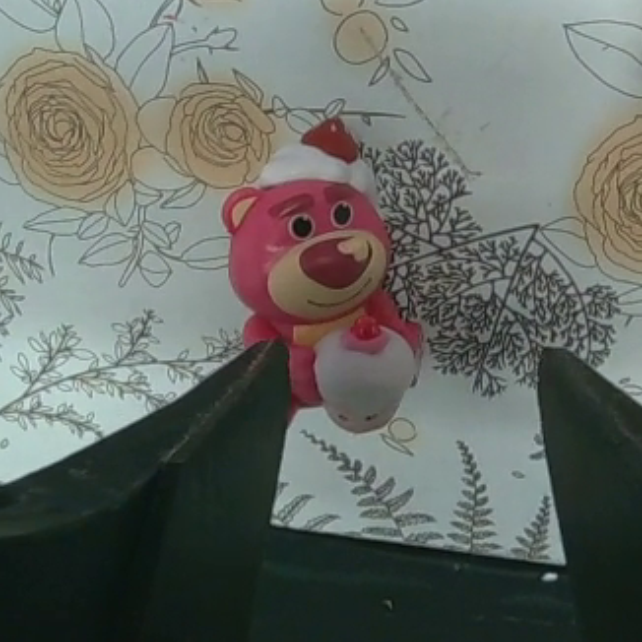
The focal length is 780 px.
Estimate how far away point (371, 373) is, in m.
0.161
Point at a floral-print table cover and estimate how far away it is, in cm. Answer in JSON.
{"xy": [81, 2], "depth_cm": 18.2}
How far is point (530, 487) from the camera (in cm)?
20.9
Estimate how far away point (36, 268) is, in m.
0.210
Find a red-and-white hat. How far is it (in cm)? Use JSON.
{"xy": [325, 156], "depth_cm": 16.8}
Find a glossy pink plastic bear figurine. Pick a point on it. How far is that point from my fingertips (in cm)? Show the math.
Where the fingertips would meet: at (410, 364), depth ≈ 14.9 cm
Glossy pink plastic bear figurine: at (308, 262), depth ≈ 15.9 cm
Forward = object depth − fingertip depth = 15.9 − 14.9 = 1.0 cm
Right of the fingertips ≈ -2.1 cm
Down from the fingertips ≈ -2.0 cm
Distance = √(forward² + right² + down²) = √(1.0² + (-2.1)² + (-2.0)²) = 3.1 cm
